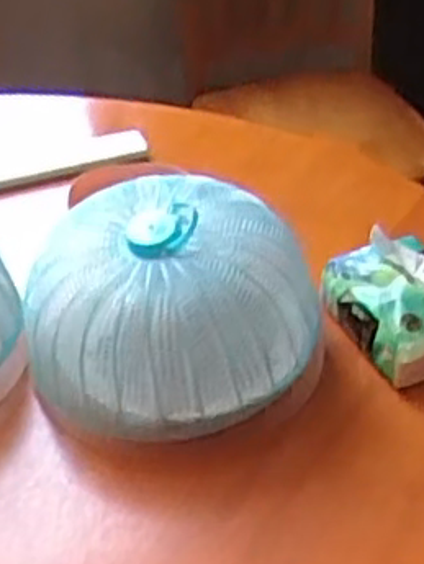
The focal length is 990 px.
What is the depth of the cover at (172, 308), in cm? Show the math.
Edge pixels: (22, 310), (322, 310)
Physical span ≈ 24.4 cm
Apparent span = 322 - 22 = 300 px
Distance from the camera = focal length * physical span / apparent span = 990 * 24.4 / 300 = 80.5 cm
